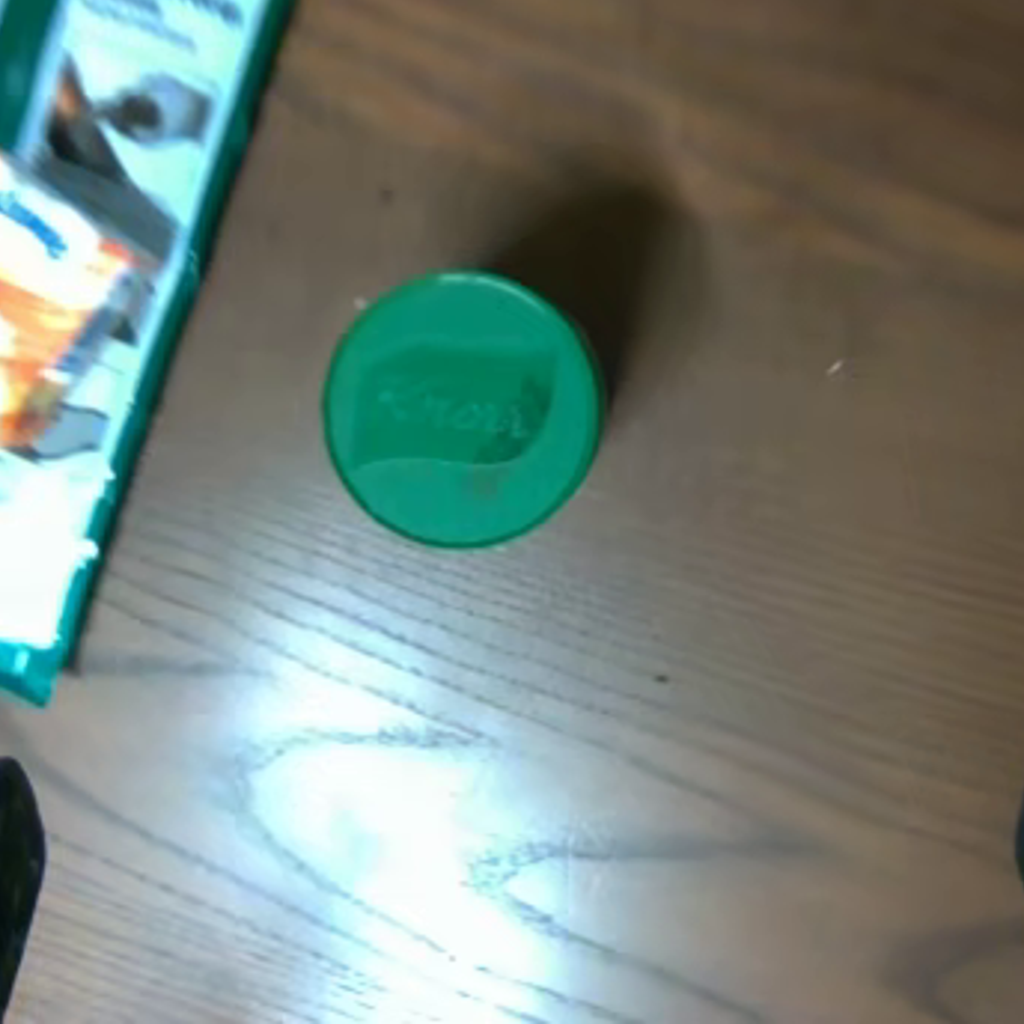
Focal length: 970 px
**Tell me whether the lid needs to go down or up in the image to reach the package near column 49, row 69.**
up

**Hey, quick question: would the lid be too wide for the gripper if the fingers open to 9 centimeters?**
no

**Pretend the robot grabs the package and brings it to the lid. Does the gripper carry it left or right in the frame?**
right

